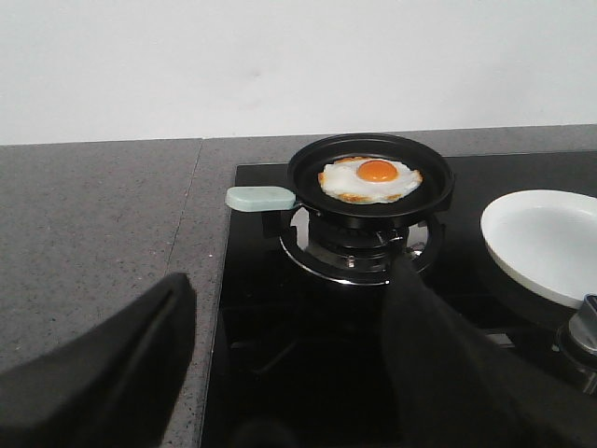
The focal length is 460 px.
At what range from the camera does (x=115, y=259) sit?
49.8cm

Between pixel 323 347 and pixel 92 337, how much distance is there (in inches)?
12.97

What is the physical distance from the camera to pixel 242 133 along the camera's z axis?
745 millimetres

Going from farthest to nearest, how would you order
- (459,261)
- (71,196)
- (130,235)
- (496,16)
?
1. (496,16)
2. (71,196)
3. (130,235)
4. (459,261)

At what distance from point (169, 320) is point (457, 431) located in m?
0.059

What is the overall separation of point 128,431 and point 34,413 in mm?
21

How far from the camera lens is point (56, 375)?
7.0 cm

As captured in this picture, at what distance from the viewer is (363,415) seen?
0.339 m

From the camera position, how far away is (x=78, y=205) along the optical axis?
0.586 meters

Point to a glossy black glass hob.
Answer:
(280, 355)

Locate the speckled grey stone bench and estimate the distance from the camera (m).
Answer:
(92, 234), 0.535 m

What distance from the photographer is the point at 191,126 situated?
0.733 m

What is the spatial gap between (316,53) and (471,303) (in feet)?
1.387

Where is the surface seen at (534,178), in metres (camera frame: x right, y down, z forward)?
(0.314, -0.033, 0.617)

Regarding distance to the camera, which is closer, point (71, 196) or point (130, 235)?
point (130, 235)

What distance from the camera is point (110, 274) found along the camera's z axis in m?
0.477

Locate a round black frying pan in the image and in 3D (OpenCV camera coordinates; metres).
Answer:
(371,207), at (0.067, 0.004, 0.425)

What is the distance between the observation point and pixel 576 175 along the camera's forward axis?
2.031 ft

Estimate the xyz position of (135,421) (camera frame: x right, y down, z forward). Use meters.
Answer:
(-0.029, 0.038, 0.081)

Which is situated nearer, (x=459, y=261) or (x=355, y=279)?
(x=355, y=279)
